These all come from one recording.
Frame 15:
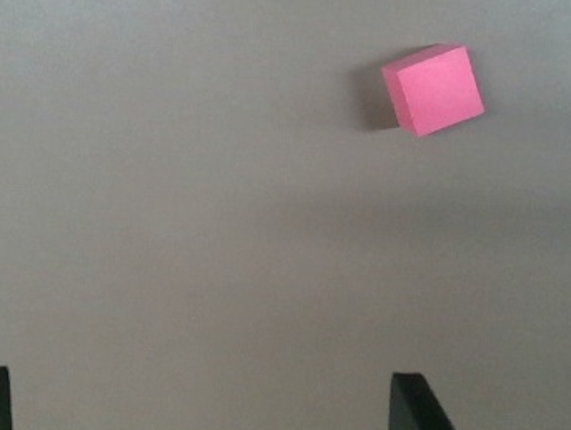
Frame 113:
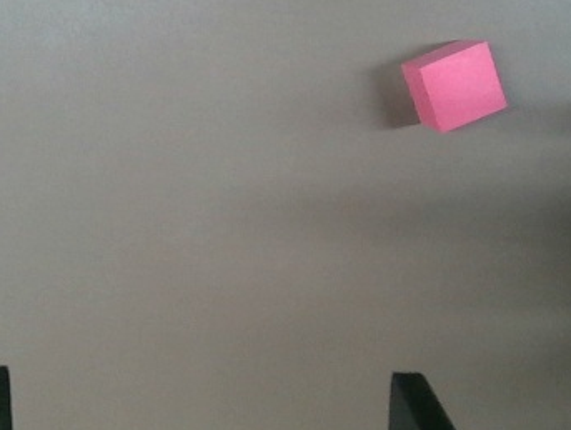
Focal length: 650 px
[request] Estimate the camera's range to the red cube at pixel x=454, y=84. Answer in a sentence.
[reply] The camera depth at the red cube at pixel x=454, y=84 is 539 mm.
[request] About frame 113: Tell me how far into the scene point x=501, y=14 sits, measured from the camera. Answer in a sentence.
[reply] The depth of point x=501, y=14 is 584 mm.
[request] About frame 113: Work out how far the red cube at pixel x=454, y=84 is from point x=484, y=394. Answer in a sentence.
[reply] Taking depth into account, the red cube at pixel x=454, y=84 and point x=484, y=394 are 336 mm apart.
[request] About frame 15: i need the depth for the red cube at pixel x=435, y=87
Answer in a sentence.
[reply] By my estimate, the red cube at pixel x=435, y=87 is 537 mm from the camera.
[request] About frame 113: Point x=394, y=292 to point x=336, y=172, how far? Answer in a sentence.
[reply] A straight line from point x=394, y=292 to point x=336, y=172 would be 136 mm long.
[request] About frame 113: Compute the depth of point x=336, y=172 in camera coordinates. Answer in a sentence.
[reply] The distance from the camera to point x=336, y=172 comes out to 615 mm.
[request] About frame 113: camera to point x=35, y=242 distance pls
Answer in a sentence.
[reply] The camera depth at point x=35, y=242 is 614 mm.
